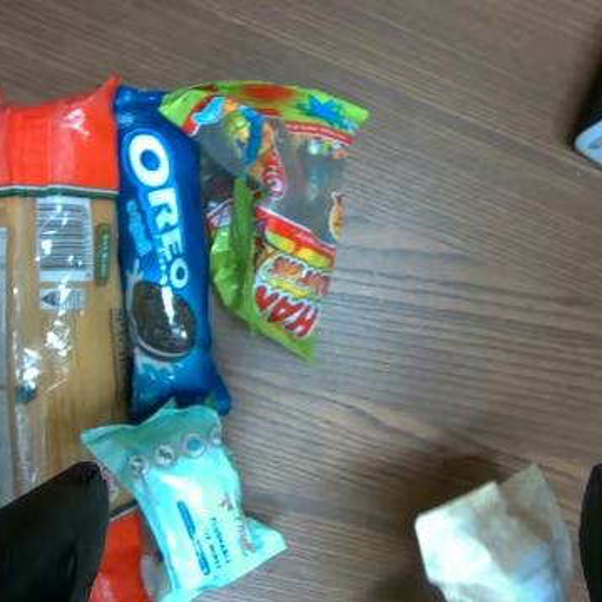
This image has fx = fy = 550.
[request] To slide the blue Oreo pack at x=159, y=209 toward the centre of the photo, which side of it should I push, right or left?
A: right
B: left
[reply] B
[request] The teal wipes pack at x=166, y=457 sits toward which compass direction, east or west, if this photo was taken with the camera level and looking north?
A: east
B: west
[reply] B
